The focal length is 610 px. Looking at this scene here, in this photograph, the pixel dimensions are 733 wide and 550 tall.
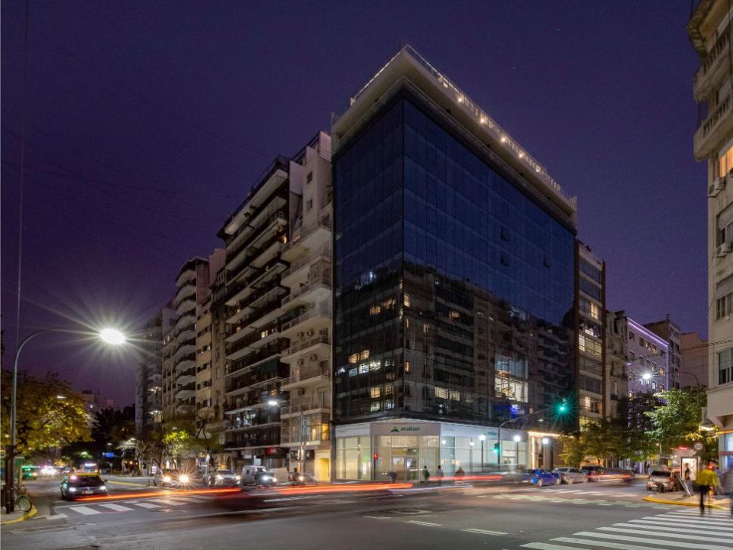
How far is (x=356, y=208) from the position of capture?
56.8m

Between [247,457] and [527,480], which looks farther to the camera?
[247,457]

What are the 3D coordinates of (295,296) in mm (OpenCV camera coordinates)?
(-7374, 2254, 64423)

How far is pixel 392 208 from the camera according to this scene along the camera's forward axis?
170 ft

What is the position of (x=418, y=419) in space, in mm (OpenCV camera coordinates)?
(4204, 11763, 49639)

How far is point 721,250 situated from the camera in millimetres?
26123

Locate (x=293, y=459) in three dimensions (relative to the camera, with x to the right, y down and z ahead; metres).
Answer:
(-7.38, 18.79, 63.17)

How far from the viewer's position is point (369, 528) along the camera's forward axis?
51.5 feet

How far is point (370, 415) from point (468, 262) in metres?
17.1

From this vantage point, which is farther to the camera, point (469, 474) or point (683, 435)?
point (469, 474)

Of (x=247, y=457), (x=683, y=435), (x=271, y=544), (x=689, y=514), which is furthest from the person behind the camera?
(x=247, y=457)

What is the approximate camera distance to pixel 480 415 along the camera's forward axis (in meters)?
56.2

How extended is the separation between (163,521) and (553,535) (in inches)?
458

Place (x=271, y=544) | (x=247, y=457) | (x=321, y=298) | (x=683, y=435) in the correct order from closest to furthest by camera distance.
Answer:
(x=271, y=544), (x=683, y=435), (x=321, y=298), (x=247, y=457)

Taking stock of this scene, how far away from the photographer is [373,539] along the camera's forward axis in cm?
1364

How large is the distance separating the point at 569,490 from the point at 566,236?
48032 mm

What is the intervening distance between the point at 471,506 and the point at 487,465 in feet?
118

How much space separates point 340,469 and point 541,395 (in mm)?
25602

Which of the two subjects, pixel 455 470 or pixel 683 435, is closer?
pixel 683 435

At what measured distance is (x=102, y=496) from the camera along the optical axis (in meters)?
33.2

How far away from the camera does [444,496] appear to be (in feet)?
96.6

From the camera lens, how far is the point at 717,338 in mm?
26679

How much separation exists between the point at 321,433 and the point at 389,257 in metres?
18.5
